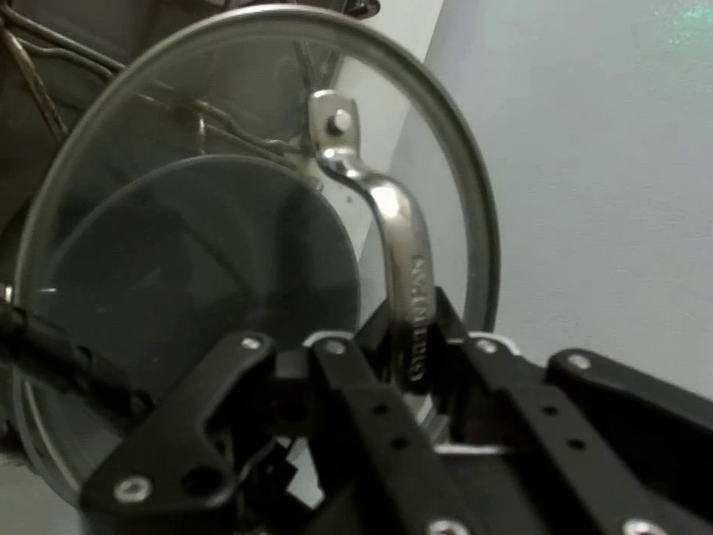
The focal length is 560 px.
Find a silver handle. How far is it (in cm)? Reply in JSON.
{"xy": [332, 110], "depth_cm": 14.2}
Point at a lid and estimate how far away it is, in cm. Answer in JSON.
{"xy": [197, 239], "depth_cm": 15.5}
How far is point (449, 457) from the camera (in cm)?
8.9
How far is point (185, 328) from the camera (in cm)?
15.9
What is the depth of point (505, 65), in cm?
41.0
